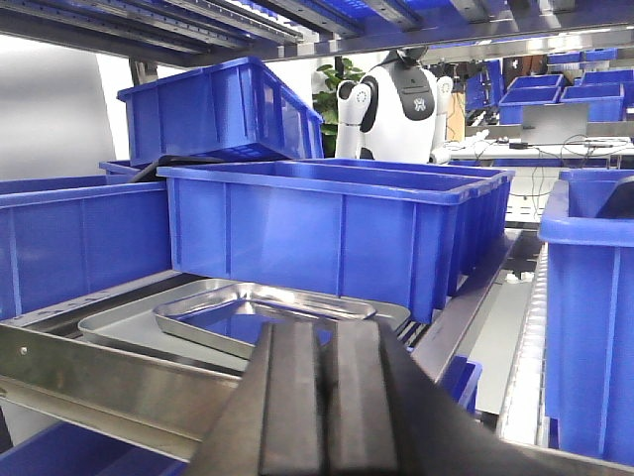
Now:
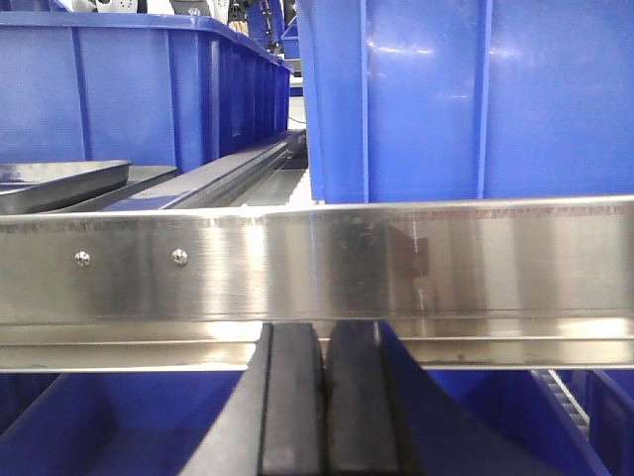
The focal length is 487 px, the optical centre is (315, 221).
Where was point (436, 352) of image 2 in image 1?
out of view
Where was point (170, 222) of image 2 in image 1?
hidden
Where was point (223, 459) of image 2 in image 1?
on the gripper
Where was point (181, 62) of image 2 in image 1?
[424, 225]
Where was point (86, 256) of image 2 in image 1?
hidden
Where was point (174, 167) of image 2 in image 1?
[408, 309]
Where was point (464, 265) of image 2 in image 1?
out of view
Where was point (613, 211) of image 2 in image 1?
out of view
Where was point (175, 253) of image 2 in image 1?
hidden
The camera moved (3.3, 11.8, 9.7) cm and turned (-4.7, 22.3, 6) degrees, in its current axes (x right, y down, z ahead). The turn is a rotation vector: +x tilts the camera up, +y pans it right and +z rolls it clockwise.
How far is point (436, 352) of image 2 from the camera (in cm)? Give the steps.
In image 1: out of view, so can't triangulate
Estimated depth ≈ 27.4 cm
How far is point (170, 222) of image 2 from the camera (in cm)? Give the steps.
In image 1: hidden, so can't triangulate
Estimated depth ≈ 26.8 cm
